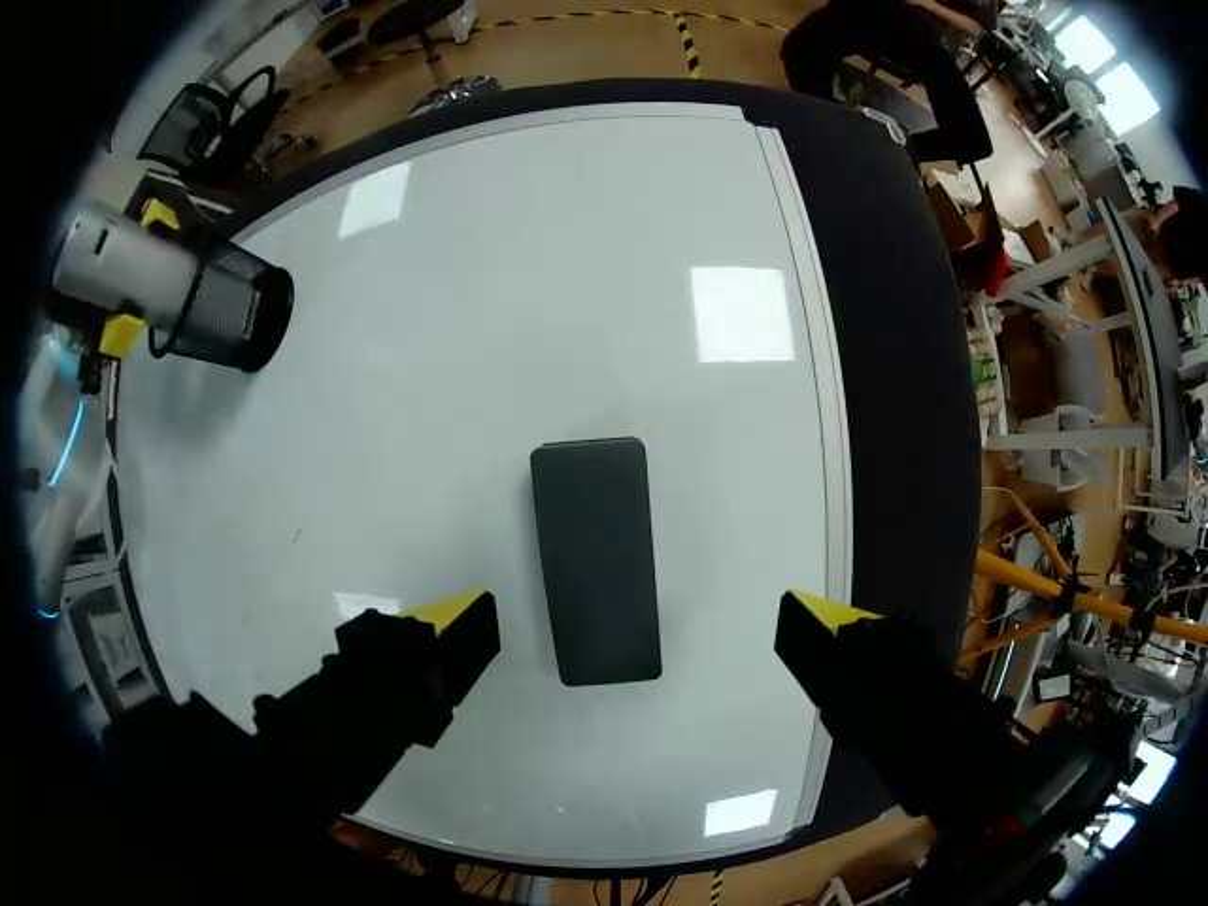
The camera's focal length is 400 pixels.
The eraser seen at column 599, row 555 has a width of 4.6 centimetres.
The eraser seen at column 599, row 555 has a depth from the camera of 15.8 centimetres.
